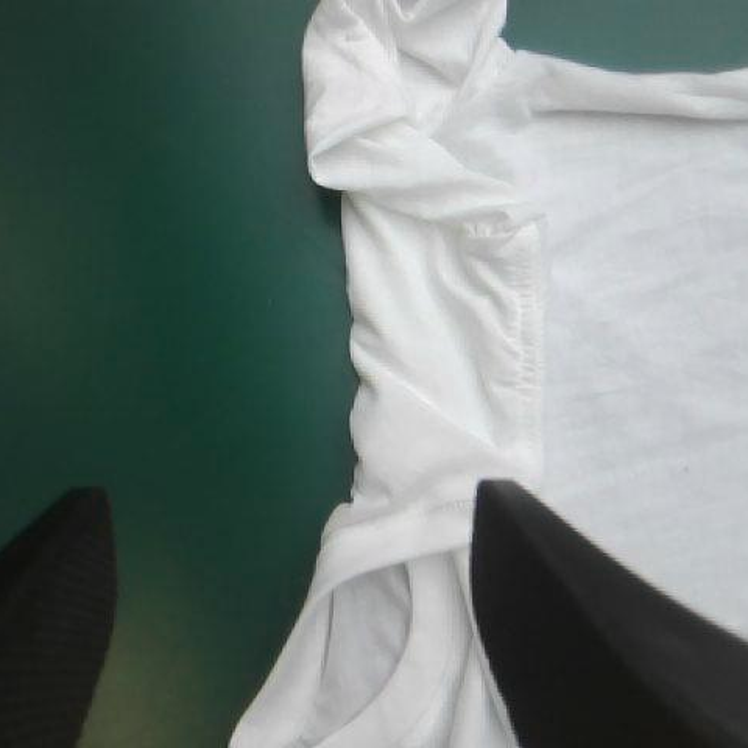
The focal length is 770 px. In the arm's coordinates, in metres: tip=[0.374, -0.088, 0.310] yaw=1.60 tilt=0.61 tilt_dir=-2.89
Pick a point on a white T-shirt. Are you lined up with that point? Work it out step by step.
White T-shirt: pixel (566, 229)
Where the gripper would land if it went straight down: (368, 522)
Offset right in the picture: about 0.094 m
Offset up in the picture: about 0.125 m
Picture right, in the arm's axes = (cos(yaw), sin(yaw)) = (cos(1.60), sin(1.60)) = (-0.029, 1.000)
Picture up, in the arm's axes = (-sin(yaw), cos(yaw)) = (-1.000, -0.029)
Move = offset right * picture right + offset up * picture up = 0.094 * (-0.029, 1.000) + 0.125 * (-1.000, -0.029) = (-0.128, 0.090) m
Goal = tip + move = (0.374, -0.088) + (-0.128, 0.090) = (0.246, 0.002) m
Distance to move = sqrt((-0.128)^2 + 0.090^2) = 0.156 m
Lined up (within 0.02 m)? 0.156 >= 0.02, so no
